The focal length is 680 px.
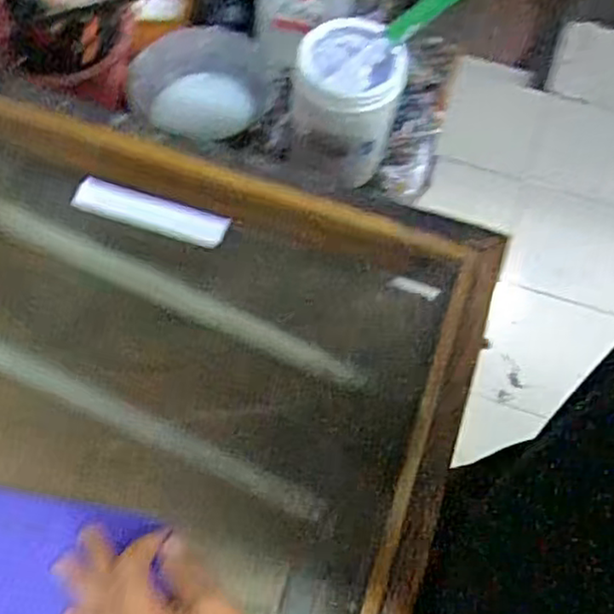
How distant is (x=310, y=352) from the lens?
23.84 inches

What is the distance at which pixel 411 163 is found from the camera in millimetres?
802

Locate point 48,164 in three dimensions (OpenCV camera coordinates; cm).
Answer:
(-24.0, -13.1, 62.4)

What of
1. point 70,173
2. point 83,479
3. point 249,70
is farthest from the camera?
point 249,70

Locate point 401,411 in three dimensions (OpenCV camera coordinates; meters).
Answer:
(0.079, 0.091, 0.587)

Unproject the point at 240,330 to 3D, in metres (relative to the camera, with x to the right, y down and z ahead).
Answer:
(-0.061, 0.023, 0.618)

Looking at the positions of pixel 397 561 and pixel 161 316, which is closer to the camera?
pixel 397 561

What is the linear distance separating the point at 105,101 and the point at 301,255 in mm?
298

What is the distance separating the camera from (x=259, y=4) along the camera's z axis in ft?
2.582

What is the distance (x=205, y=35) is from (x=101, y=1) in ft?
0.484

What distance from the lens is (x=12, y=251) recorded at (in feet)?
2.130

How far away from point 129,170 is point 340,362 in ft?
0.842

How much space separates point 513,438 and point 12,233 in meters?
1.172

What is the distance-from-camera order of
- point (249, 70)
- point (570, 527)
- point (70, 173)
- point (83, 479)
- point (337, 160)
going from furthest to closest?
point (249, 70) → point (337, 160) → point (70, 173) → point (83, 479) → point (570, 527)

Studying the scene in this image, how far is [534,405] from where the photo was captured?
1526mm

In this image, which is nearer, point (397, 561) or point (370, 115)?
point (397, 561)

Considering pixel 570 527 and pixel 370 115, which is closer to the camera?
pixel 570 527

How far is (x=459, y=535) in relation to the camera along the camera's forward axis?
1.485ft

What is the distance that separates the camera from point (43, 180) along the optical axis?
2.063ft

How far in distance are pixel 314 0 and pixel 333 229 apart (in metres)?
0.320

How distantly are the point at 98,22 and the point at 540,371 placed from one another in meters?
1.224

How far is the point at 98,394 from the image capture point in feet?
1.912

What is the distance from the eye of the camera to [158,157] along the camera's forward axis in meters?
0.602
